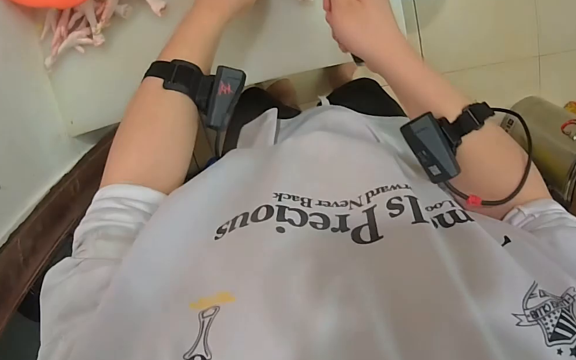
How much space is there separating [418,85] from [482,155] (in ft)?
0.329

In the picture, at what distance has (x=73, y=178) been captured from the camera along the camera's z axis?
0.548 meters

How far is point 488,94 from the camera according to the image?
1.409m

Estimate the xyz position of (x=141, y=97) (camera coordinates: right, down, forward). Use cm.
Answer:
(-15.4, -8.2, 34.3)

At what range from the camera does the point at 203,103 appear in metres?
0.376

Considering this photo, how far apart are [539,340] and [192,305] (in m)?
0.204

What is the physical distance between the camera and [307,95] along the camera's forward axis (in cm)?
127.0

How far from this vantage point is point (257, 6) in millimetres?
465

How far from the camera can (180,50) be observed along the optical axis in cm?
35.6

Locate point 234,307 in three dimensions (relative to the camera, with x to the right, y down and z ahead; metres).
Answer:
(-0.033, 0.076, 0.202)

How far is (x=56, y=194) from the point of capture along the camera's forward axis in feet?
1.618

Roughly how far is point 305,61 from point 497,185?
0.313 m

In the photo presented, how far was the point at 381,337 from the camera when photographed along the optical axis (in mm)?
174

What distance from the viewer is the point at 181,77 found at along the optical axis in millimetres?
351

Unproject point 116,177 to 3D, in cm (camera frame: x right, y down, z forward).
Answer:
(-17.5, 0.1, 33.4)

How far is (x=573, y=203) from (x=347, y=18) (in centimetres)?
117.3
